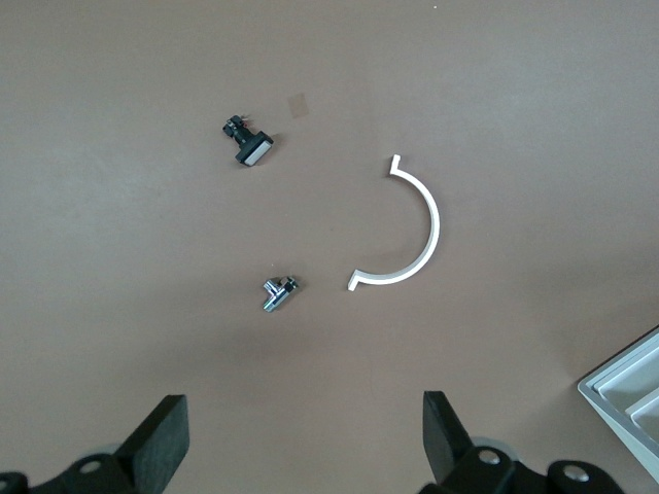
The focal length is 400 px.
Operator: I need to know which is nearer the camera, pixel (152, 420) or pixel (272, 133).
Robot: pixel (152, 420)
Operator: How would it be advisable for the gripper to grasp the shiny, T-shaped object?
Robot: Grip it gently across its narrow body.
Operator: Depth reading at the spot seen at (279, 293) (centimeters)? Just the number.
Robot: 56.3
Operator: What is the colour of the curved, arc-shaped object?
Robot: The curved object is white.
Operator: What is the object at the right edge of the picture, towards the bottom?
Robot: It is a light grey tray or container with recessed compartments, only partly in view.
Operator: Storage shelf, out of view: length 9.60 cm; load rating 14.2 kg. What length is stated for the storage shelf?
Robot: 9.60 cm
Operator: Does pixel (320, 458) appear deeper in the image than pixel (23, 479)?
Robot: Yes
